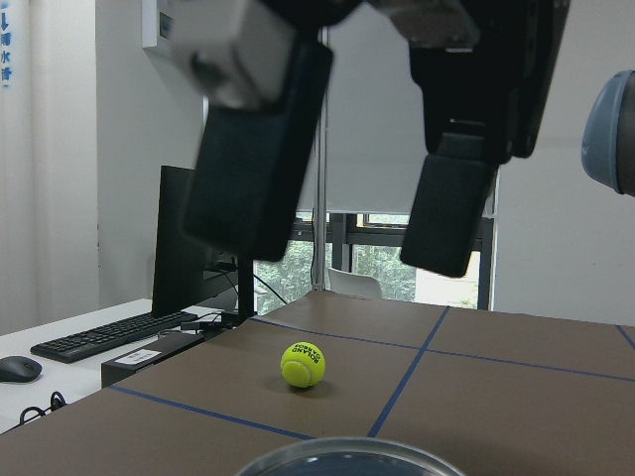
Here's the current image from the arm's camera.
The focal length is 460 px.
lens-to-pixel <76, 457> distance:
0.504 meters
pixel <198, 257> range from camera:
1.090 meters
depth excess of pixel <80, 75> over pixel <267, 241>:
2.013 meters
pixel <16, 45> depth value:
2.075 meters
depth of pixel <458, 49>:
0.128 meters
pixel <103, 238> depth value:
2.194 meters
